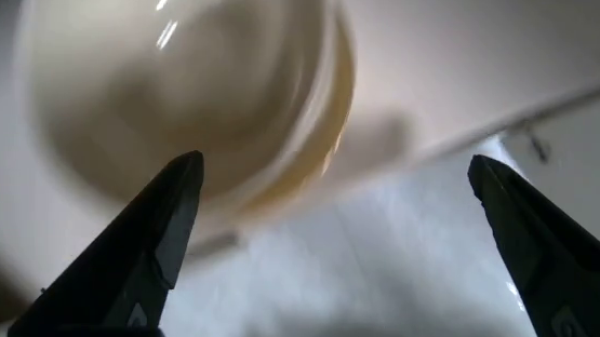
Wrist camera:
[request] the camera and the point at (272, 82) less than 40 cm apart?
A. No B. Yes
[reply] B
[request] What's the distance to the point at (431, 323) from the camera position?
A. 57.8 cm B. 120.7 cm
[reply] A
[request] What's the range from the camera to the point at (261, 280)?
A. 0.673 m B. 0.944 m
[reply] A
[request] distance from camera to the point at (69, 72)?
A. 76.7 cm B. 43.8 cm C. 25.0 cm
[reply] C
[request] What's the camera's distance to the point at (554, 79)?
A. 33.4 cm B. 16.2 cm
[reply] B
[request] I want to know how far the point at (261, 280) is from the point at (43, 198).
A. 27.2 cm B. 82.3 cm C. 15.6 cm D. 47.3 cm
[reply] D
